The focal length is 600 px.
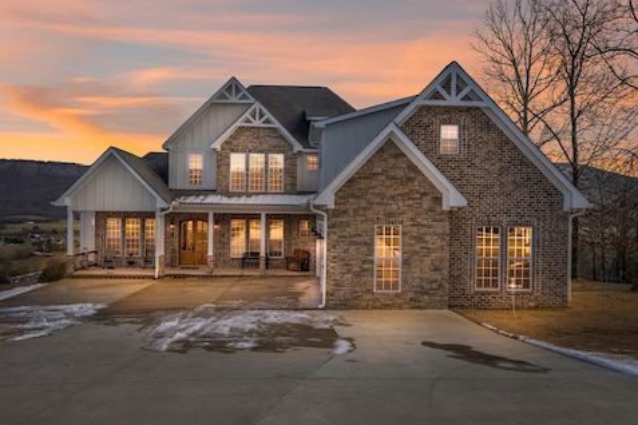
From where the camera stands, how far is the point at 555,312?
1930 centimetres

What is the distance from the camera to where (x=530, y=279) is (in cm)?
1985

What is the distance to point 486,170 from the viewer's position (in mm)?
19690

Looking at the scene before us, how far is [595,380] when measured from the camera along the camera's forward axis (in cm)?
1082

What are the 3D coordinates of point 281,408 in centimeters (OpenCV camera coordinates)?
(-56, 295, 902)

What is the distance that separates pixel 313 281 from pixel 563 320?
11286 millimetres

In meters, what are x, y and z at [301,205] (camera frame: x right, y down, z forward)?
(-0.82, -0.35, 28.44)

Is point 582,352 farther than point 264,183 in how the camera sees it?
No

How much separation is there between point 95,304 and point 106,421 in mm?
12325

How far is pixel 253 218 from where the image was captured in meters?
29.9

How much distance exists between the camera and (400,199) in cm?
1865

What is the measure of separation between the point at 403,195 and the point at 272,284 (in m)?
8.56

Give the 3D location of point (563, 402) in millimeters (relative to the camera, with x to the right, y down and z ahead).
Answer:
(3836, 2987, 9403)

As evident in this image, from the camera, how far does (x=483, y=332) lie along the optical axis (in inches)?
617

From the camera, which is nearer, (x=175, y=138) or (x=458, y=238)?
(x=458, y=238)

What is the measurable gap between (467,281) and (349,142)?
360 inches

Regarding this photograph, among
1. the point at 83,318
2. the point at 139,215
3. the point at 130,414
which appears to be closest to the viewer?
the point at 130,414

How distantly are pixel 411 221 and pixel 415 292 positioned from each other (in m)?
2.24

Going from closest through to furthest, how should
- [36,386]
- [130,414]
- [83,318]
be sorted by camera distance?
1. [130,414]
2. [36,386]
3. [83,318]

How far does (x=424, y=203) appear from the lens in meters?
18.7

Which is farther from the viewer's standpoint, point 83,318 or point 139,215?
point 139,215

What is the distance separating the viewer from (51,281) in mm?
26214

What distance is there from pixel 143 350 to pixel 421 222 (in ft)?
30.8
